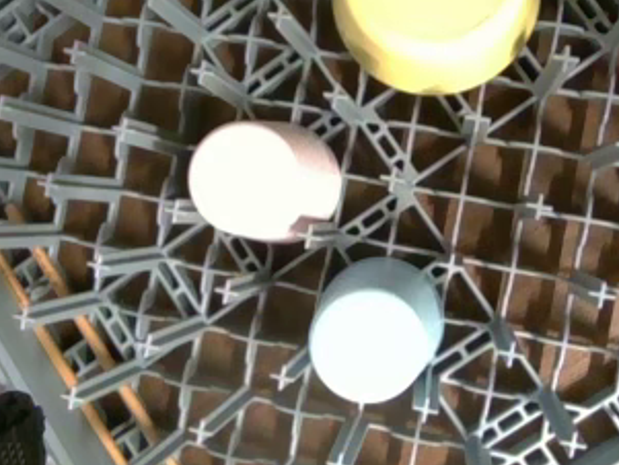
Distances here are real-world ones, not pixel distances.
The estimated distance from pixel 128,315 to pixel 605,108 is 33.5 cm.
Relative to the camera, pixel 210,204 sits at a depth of 34.7 cm.
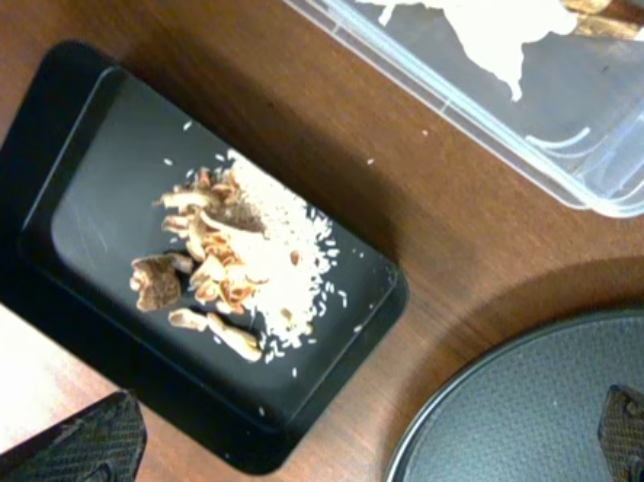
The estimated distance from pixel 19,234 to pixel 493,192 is 34.8 cm.
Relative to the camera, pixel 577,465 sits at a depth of 31.1 cm.
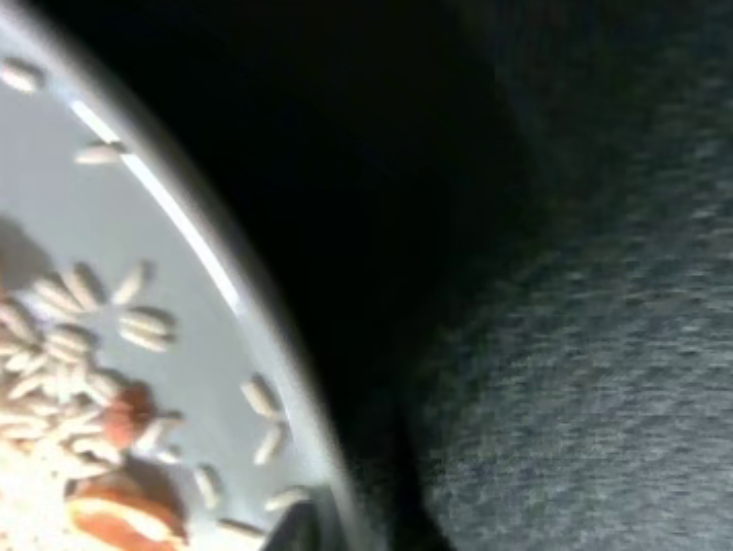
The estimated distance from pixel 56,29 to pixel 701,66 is 7.1 cm.
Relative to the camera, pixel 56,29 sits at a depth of 7.9 cm.
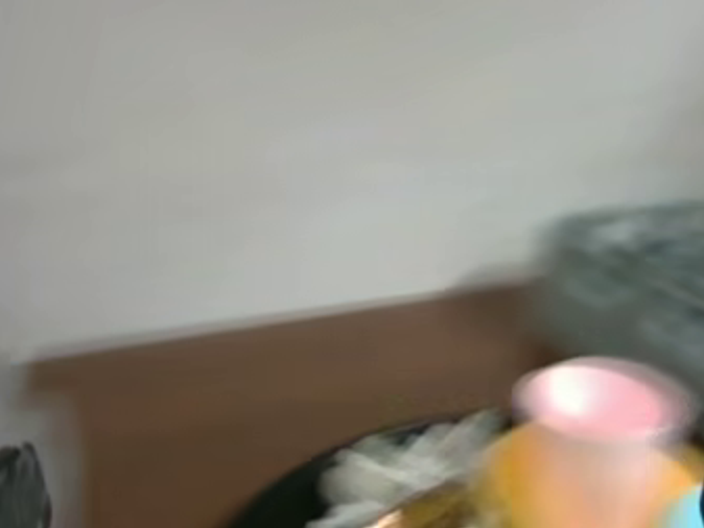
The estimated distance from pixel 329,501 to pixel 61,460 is 18.8 cm.
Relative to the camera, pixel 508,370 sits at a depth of 56.9 cm.
